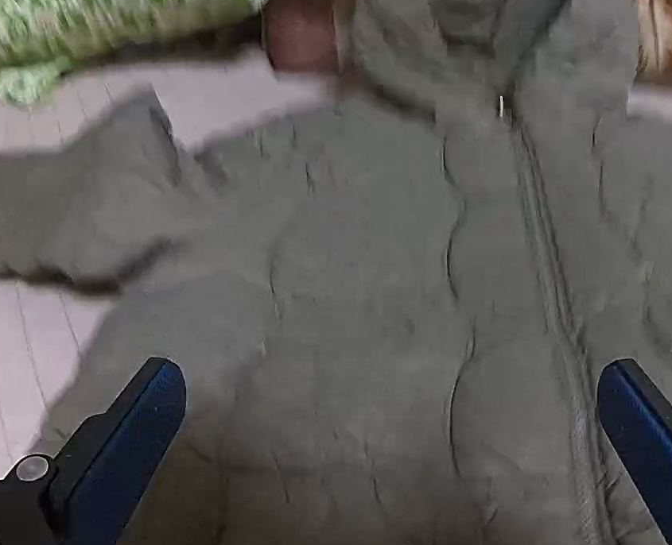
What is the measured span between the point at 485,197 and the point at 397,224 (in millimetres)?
68

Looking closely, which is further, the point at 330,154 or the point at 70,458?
the point at 330,154

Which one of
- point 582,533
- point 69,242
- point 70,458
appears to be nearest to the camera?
point 70,458

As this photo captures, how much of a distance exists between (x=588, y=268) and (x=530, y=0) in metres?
0.29

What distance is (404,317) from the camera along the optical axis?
0.812ft

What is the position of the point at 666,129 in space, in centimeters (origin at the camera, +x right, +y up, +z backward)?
(29.6, 12.4, -35.4)

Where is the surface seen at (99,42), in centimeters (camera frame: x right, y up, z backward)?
(-30.0, 26.9, -50.2)

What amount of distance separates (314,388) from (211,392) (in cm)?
4.9

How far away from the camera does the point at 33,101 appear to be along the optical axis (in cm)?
52.0

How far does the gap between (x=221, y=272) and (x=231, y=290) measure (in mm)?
15

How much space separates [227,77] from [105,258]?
0.35 m

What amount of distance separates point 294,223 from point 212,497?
0.578 feet

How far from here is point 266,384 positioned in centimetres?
22.4

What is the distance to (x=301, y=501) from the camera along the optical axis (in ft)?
0.60

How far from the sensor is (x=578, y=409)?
20.2 centimetres

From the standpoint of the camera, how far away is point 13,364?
0.27 meters

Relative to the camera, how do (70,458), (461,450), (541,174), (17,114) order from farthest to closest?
1. (17,114)
2. (541,174)
3. (461,450)
4. (70,458)

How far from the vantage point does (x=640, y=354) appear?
0.22 metres

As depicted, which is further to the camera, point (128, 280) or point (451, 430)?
point (128, 280)

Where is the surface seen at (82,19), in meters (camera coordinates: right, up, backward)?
(-0.310, 0.284, -0.464)

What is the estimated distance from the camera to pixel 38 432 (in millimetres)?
238

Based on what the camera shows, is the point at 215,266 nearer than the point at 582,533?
No

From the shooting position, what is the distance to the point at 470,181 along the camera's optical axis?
1.081ft
